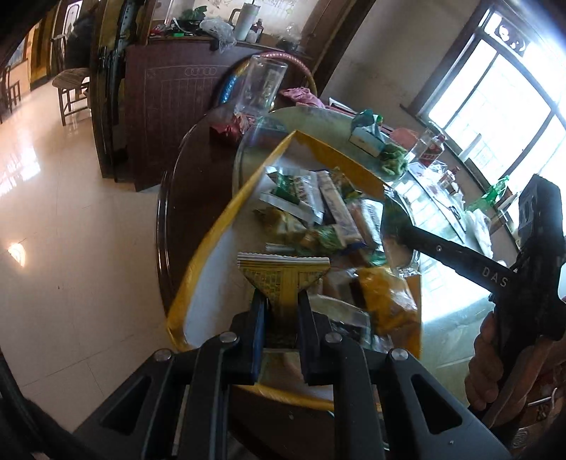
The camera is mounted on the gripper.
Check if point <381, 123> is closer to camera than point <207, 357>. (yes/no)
no

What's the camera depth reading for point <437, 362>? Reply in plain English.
In camera coordinates, point <437, 362> has a depth of 25.8 centimeters.

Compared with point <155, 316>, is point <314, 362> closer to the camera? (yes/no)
yes

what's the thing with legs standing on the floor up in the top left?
a wooden chair

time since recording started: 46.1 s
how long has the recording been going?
it's been going for 46.1 s.

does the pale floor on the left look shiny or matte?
shiny

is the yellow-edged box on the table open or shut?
it's open, with the packets inside showing.

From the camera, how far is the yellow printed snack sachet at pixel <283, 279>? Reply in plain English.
The photo places the yellow printed snack sachet at pixel <283, 279> at a depth of 10.0 centimeters.

